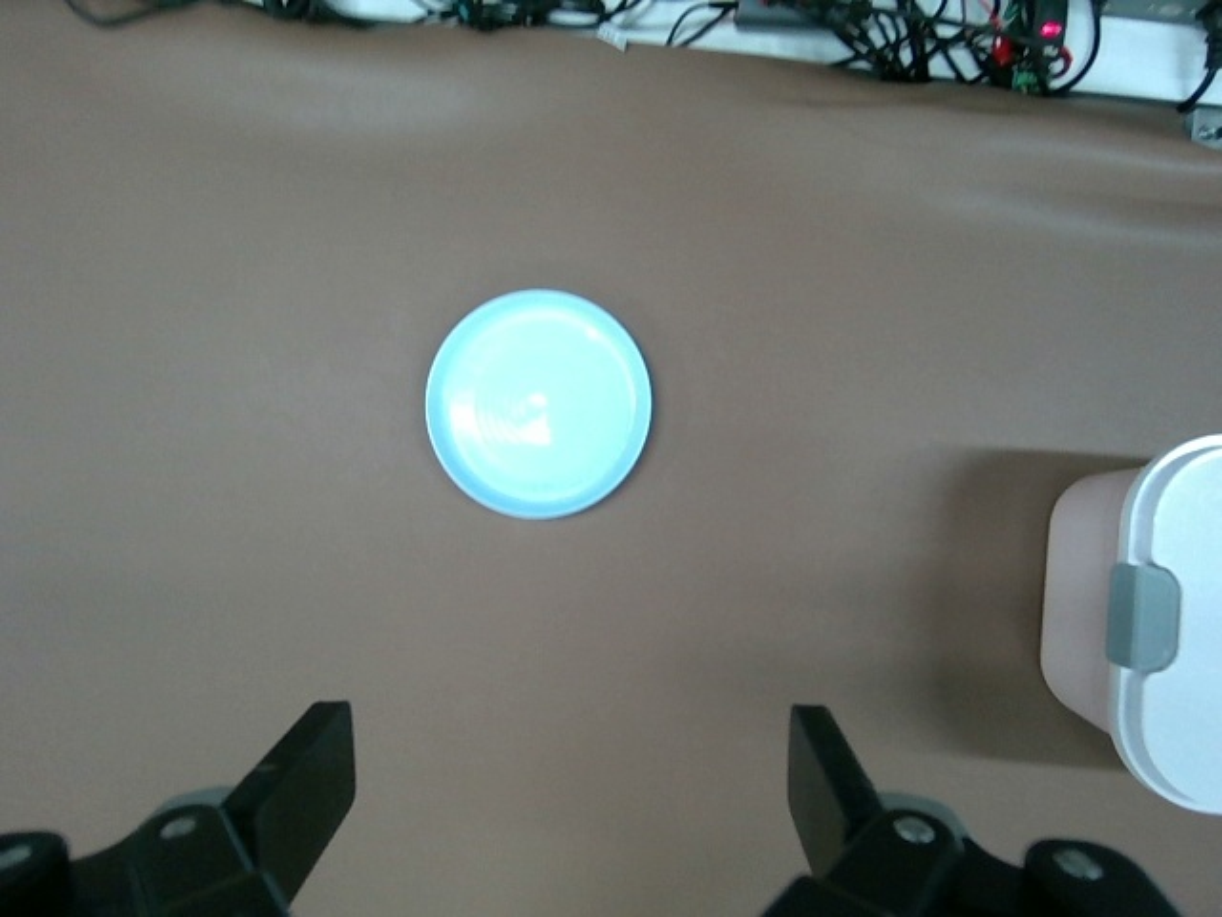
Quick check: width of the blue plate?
approx. 18.4 cm
